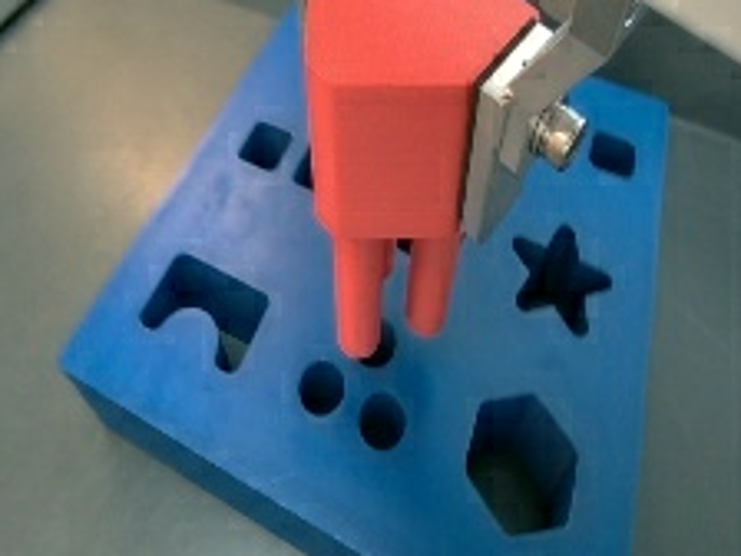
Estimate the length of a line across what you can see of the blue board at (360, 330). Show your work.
Physical size: about 23.1 cm
Opposite edges: (115, 277), (642, 391)
Apparent size = sqrt((642 - 115)^2 + (391 - 277)^2) = 539 px
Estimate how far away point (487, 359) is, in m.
0.216
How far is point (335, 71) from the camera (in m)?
0.110
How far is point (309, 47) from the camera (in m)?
0.114
